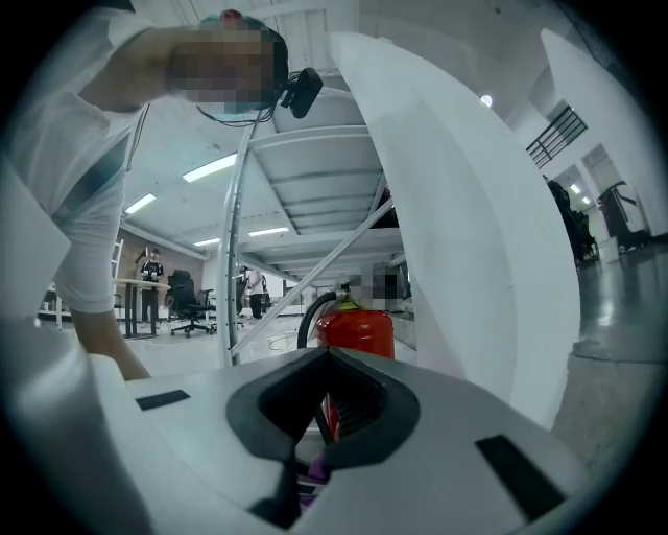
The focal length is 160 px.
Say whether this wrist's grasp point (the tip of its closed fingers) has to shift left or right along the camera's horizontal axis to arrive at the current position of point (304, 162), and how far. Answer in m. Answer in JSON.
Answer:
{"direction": "left", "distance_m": 0.113}

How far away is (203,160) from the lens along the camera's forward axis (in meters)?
1.712

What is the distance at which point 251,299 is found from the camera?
3777mm

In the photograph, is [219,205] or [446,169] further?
[219,205]

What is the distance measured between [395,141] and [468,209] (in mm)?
235

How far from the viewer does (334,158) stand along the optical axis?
59.0 cm

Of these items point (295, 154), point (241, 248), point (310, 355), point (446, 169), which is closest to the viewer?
point (310, 355)

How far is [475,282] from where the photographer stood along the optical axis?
13.8 centimetres

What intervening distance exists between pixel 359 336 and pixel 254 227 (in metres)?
4.608

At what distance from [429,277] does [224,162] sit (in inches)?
107.50

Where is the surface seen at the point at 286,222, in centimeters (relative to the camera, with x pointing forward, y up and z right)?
(103.5, 30.9, -31.4)

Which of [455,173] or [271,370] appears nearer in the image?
[271,370]

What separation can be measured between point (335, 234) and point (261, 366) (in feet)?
1.196

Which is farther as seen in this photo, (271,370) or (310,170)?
(310,170)

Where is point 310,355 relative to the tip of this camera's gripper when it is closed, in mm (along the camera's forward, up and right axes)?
(-14, -4, -7)

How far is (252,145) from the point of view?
0.453 meters

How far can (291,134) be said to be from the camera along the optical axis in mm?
450

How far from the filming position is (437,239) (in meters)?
0.202

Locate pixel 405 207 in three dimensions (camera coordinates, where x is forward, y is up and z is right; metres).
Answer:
(0.284, 0.118, 0.145)

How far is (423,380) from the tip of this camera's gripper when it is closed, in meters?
0.070

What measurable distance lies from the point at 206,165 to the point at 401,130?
2729 millimetres

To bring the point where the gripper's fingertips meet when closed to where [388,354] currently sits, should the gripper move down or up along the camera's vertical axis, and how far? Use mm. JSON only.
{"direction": "down", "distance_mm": 77}

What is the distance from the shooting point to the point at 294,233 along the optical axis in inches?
47.63

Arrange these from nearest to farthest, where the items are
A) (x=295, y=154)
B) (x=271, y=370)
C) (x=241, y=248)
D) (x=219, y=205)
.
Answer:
(x=271, y=370) → (x=241, y=248) → (x=295, y=154) → (x=219, y=205)

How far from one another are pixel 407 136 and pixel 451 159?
12.6 centimetres

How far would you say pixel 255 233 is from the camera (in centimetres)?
433.1

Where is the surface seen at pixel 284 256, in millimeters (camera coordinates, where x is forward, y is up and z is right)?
(563, 39, -176)
